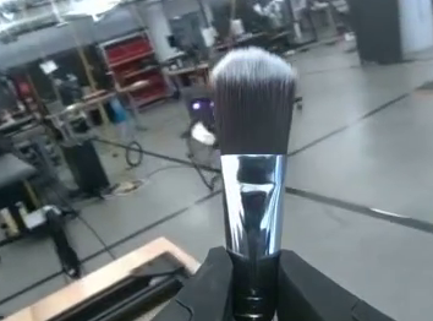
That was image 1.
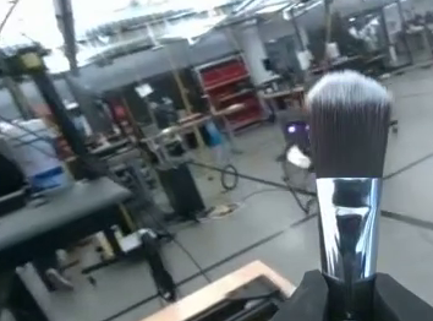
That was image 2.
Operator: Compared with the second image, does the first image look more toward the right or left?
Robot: Right
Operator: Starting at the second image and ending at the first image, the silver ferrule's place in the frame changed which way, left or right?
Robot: Left
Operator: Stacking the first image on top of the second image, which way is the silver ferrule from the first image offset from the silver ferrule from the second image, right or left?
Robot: Left
